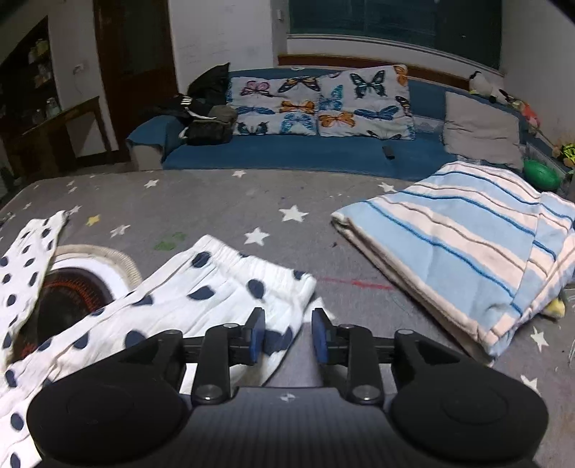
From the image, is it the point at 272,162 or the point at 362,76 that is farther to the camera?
the point at 362,76

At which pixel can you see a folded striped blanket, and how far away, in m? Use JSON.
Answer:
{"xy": [460, 252], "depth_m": 0.172}

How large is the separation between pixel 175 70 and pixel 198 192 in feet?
6.447

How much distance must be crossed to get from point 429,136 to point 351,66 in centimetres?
77.5

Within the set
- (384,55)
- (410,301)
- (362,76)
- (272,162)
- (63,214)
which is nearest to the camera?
(410,301)

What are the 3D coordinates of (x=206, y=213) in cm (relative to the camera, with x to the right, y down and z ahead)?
(-9.0, -4.1, 29.0)

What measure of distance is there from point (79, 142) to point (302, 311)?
3255 mm

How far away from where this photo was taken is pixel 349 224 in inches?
9.43

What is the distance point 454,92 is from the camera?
1247mm

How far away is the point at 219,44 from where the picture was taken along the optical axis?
1441mm

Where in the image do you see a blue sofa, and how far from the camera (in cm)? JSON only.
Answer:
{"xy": [306, 153], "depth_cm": 117.9}

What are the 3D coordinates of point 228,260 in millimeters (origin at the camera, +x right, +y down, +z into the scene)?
(-49, 9, 220)

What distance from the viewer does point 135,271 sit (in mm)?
227

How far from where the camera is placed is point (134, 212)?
0.994ft

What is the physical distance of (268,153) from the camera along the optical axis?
1196 mm

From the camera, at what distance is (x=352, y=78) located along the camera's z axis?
1312 mm

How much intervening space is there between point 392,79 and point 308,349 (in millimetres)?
1640

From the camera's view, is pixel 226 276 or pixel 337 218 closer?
pixel 226 276

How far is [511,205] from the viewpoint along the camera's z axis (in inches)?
7.04
